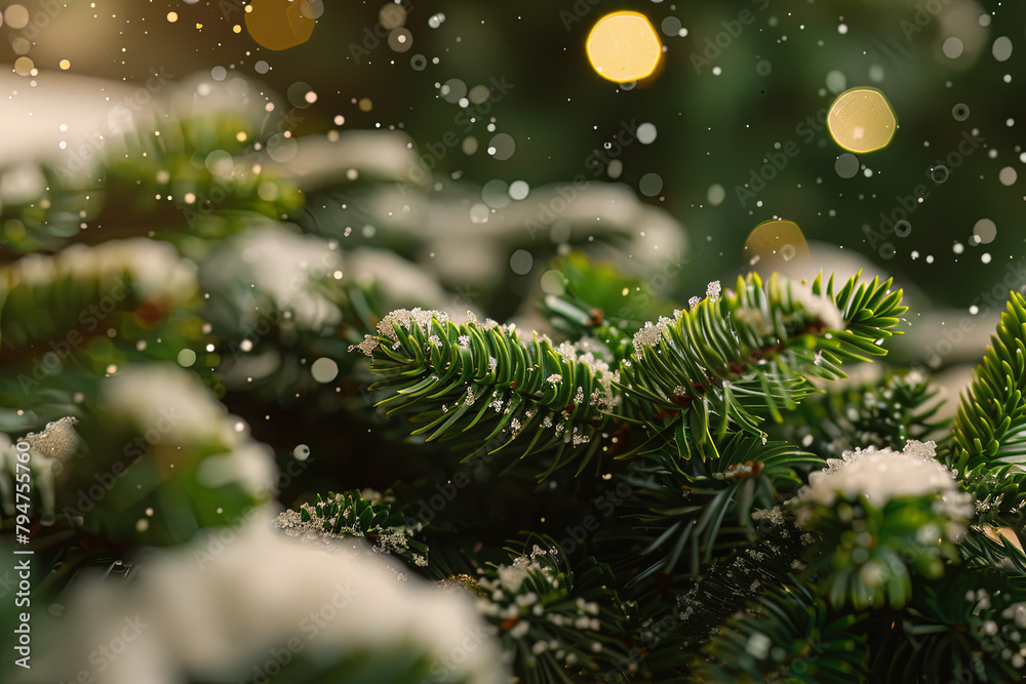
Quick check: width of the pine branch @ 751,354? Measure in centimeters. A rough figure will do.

4 centimeters

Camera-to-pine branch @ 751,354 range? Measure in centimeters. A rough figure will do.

18 centimeters

